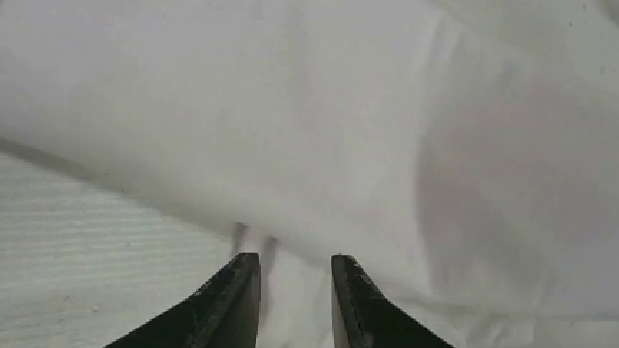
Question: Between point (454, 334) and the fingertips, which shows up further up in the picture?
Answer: the fingertips

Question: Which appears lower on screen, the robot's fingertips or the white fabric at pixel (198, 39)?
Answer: the robot's fingertips

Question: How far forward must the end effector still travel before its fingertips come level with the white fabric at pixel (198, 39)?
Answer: 9.8 cm

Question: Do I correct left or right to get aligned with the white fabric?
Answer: left

